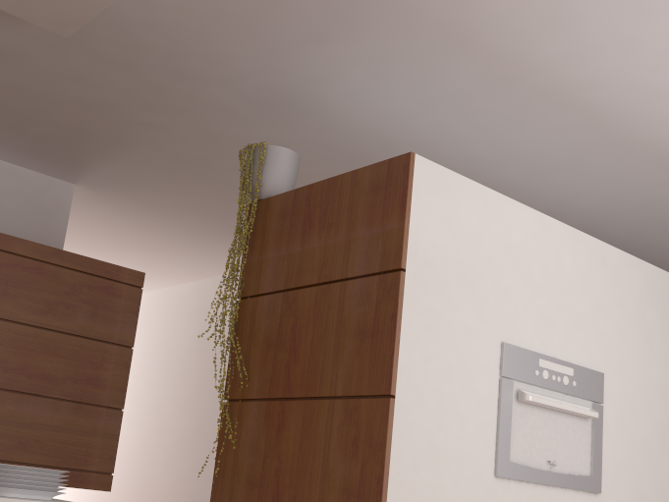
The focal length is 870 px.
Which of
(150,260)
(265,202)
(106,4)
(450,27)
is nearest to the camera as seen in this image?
(106,4)

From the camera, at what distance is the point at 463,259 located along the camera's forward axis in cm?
296

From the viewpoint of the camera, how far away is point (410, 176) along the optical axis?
2.84 meters

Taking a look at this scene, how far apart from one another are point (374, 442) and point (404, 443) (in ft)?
0.30

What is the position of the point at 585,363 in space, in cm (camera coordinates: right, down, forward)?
(95, 43, 335)

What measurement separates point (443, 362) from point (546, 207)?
82.0 inches

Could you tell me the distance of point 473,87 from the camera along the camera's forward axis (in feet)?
11.4

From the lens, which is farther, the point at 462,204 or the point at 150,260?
the point at 150,260

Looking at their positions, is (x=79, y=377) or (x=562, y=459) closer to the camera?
(x=562, y=459)

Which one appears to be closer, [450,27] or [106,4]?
[106,4]

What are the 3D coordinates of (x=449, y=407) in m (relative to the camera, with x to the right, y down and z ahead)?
(0.37, 0.50, 2.80)

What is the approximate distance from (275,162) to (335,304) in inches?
30.3

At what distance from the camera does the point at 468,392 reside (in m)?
2.87

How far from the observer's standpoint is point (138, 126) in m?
4.13

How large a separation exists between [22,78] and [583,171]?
102 inches

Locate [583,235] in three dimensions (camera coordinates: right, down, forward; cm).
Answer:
(97, -6, 346)

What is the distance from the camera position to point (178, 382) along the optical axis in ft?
22.5

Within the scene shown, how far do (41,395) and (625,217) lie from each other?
3.17 m

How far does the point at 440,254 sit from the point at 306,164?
1.65 m

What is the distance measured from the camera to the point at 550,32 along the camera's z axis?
3.04 m

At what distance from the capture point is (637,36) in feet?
9.89

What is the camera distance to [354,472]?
267 cm

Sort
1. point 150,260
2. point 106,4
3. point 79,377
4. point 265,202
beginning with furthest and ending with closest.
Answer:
point 150,260 → point 79,377 → point 265,202 → point 106,4
